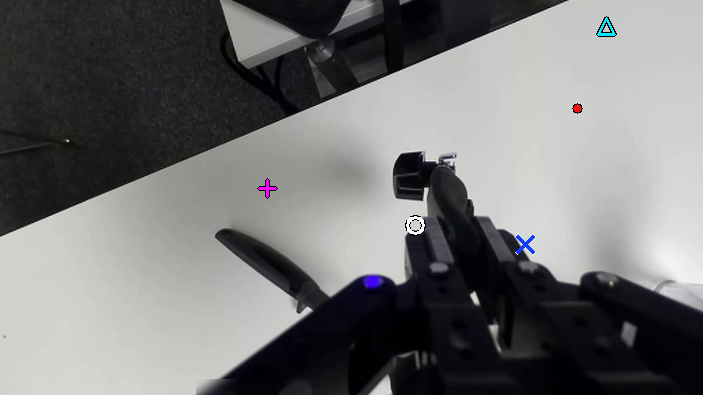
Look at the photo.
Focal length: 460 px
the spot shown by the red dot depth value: 46.0 cm.
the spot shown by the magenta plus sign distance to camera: 52.7 cm.
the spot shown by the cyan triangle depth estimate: 46.4 cm.
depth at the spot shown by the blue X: 45.5 cm.
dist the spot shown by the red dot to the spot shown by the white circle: 20.5 cm.
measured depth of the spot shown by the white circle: 48.3 cm.
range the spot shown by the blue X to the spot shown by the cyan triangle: 24.3 cm.
